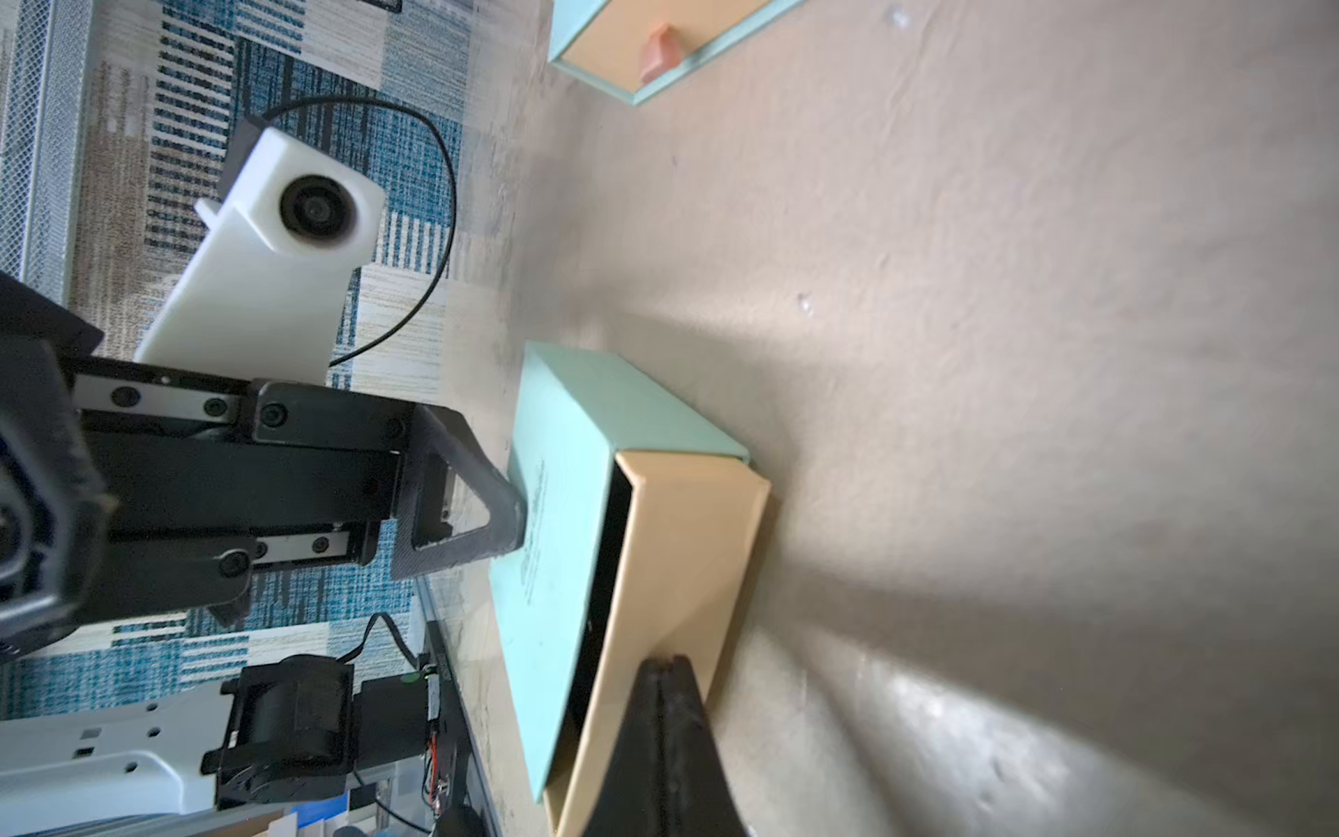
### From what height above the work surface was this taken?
8.2 cm

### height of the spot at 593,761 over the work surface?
3.4 cm

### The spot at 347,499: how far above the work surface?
8.6 cm

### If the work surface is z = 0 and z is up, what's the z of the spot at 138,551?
13.6 cm

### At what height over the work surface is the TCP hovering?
2.8 cm

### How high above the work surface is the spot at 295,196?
10.8 cm

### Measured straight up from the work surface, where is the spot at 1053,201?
0.0 cm

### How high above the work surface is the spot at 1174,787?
0.0 cm

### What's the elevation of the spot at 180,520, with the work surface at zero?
13.0 cm

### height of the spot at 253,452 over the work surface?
11.5 cm

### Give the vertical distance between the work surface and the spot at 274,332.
11.3 cm

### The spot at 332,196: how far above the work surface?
9.8 cm

